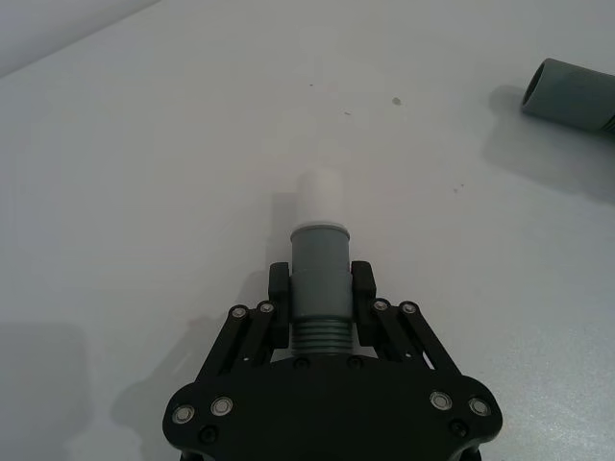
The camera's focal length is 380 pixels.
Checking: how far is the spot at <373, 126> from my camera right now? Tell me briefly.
204 mm.
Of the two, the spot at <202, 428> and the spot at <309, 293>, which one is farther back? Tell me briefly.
The spot at <309, 293>, it's more distant.
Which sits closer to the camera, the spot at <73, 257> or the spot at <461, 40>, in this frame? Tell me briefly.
The spot at <73, 257> is nearer the lens.
